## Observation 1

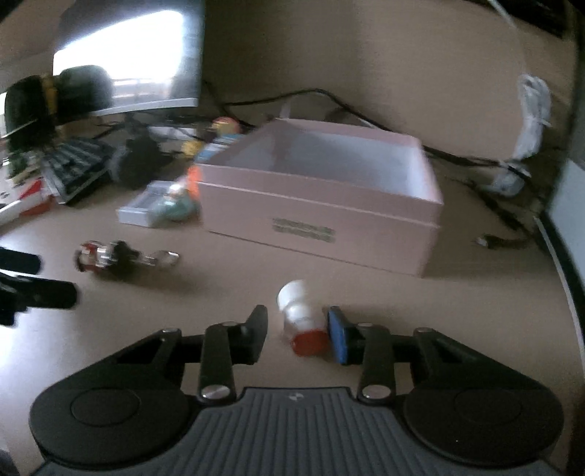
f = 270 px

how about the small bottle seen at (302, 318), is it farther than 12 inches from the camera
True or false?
false
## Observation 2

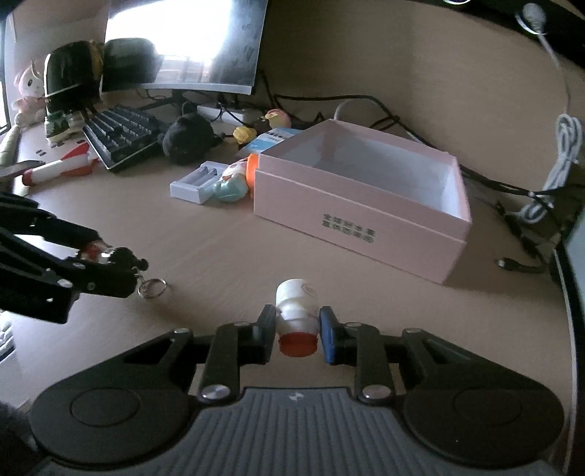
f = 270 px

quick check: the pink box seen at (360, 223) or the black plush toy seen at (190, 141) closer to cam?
pink box
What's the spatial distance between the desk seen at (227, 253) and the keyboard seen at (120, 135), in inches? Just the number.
13.9
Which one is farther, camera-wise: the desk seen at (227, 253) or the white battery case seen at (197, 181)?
white battery case
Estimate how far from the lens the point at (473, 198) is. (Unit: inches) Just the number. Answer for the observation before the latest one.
13.1
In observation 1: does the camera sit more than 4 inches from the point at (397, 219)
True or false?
true
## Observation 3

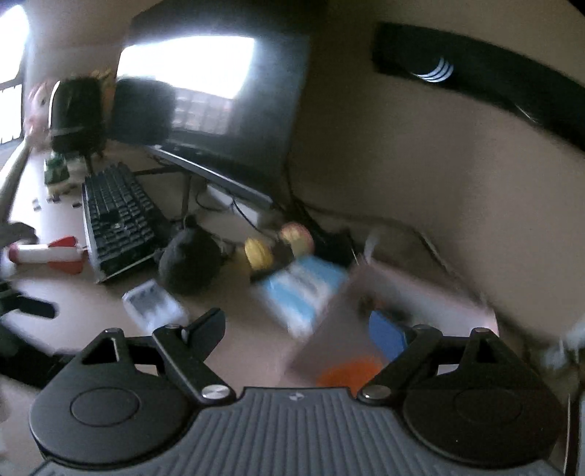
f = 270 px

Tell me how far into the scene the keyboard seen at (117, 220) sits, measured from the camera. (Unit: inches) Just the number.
14.3
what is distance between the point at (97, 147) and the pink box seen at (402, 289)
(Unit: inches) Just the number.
34.8
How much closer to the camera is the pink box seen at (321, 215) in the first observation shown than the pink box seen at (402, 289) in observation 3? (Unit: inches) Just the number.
4.3
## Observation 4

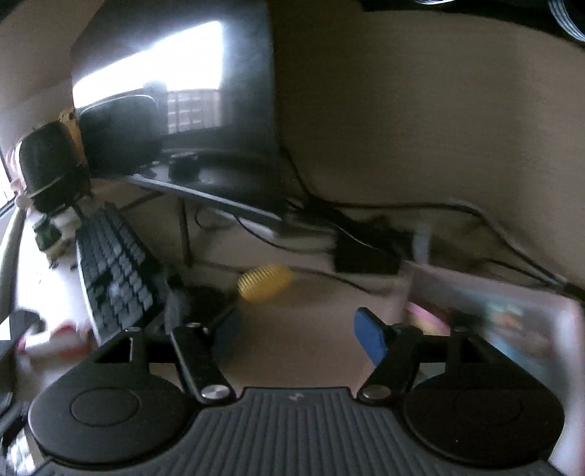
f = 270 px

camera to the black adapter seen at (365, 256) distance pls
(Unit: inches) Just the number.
12.2
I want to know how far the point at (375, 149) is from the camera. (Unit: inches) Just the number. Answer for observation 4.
11.8
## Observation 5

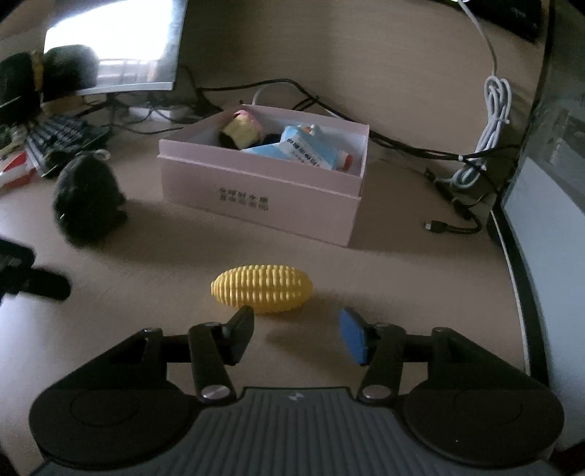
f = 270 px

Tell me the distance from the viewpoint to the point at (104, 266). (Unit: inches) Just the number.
7.4
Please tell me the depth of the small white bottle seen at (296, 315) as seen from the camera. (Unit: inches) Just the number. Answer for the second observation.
4.8
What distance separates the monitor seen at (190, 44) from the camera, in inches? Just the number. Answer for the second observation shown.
15.7
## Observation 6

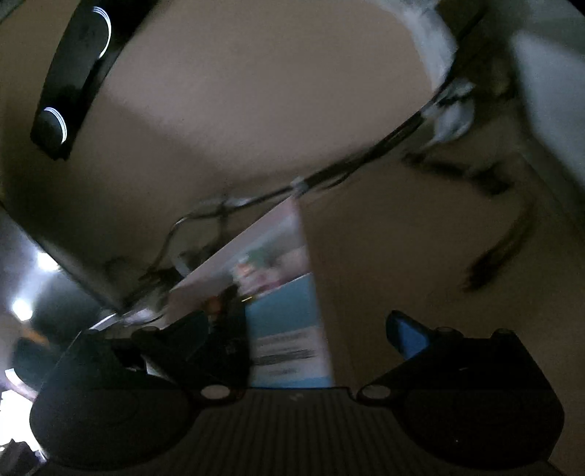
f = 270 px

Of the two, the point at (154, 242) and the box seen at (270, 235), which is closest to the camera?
box seen at (270, 235)
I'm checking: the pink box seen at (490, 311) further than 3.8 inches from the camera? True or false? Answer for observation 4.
true
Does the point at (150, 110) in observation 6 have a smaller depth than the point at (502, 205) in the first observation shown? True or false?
true
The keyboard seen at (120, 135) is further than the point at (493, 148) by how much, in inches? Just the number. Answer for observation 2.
2.2
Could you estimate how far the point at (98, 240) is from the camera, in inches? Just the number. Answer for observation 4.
15.2
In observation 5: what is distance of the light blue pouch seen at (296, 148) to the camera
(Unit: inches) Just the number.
10.4
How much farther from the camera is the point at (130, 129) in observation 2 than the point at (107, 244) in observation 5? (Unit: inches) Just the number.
7.1
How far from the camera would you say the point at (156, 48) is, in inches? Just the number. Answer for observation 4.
9.8
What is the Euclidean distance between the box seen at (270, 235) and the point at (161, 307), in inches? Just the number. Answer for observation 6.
13.5
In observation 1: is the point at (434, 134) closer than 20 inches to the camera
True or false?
true
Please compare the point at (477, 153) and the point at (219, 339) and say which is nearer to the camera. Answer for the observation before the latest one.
point at (219, 339)
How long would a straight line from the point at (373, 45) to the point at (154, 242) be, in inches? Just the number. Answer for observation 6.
16.8
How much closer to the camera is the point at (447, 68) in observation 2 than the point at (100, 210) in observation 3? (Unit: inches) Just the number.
3.1
